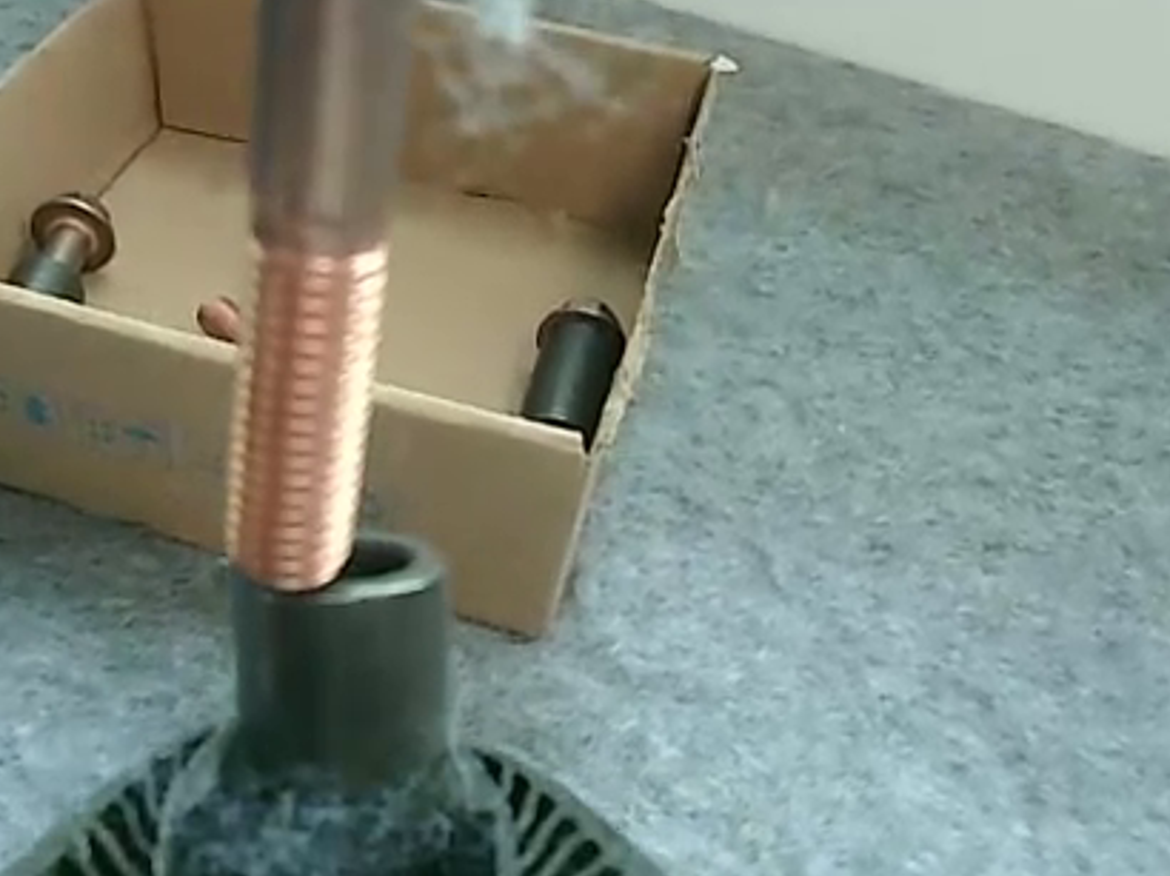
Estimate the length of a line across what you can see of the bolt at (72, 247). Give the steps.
Actual size ≈ 1.9 cm
Endpoints: (30, 233), (106, 259)
Size in pixels = √((106 − 30)² + (259 − 233)²) = 80 px
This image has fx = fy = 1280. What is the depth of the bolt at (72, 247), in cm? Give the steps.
Depth = focal length × actual size / size in pixels = 1280 × 1.9 / 80 = 30.4 cm
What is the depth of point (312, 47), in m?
0.084
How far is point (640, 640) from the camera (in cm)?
25.5
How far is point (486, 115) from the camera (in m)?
0.334
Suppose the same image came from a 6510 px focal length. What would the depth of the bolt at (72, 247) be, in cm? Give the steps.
Depth = focal length × actual size / size in pixels = 6510 × 1.9 / 80 = 154.6 cm
